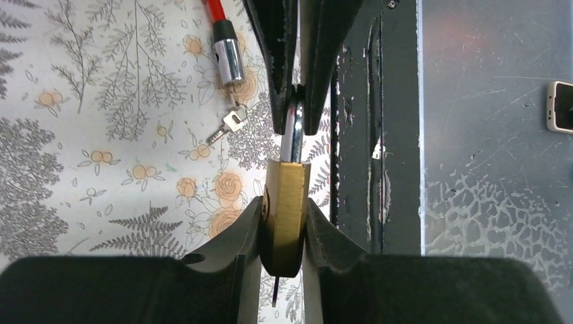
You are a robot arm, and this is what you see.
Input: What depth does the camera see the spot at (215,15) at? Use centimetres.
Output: 28.3
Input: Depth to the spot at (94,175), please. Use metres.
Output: 0.253
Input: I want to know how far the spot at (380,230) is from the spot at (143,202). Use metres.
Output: 0.263
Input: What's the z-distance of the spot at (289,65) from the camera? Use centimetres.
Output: 9.4
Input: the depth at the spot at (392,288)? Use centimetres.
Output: 3.2
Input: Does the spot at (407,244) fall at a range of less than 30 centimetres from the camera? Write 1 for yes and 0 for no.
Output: 0
